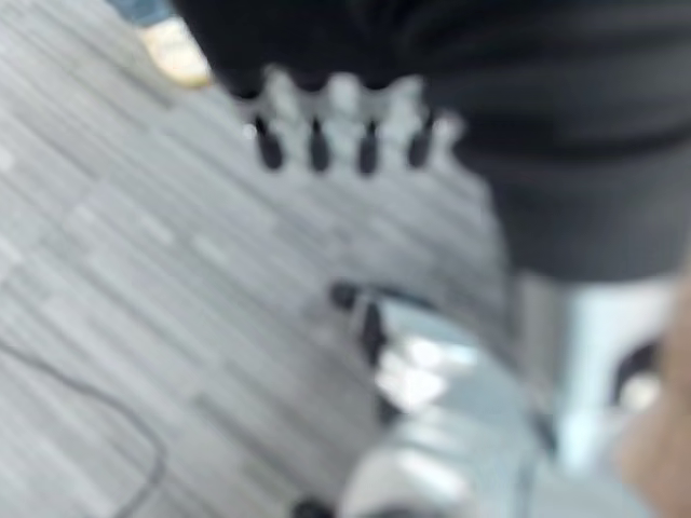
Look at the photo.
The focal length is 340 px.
(1) Depth to the surface at (x=435, y=503), please.
Solution: 22.6 centimetres
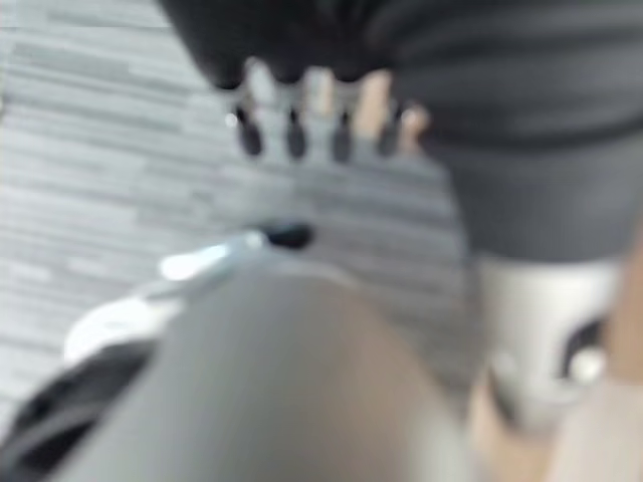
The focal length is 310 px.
(2) Depth to the surface at (x=16, y=444), please.
Solution: 10.8 centimetres
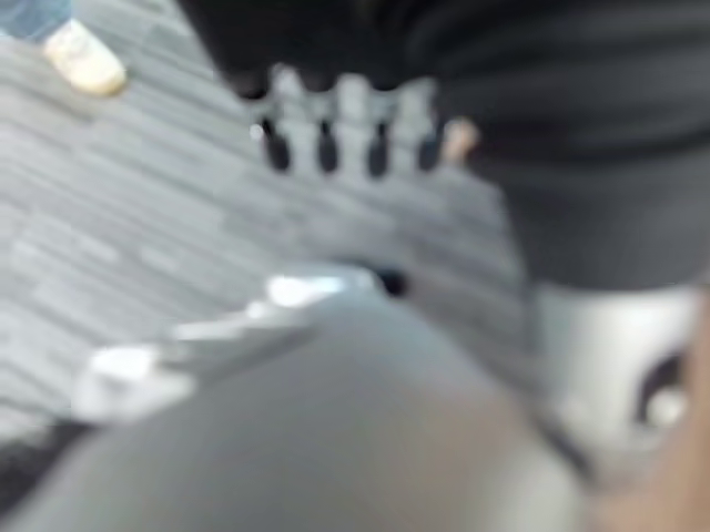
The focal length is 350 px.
(3) Depth to the surface at (x=659, y=384), please.
Solution: 13.6 centimetres
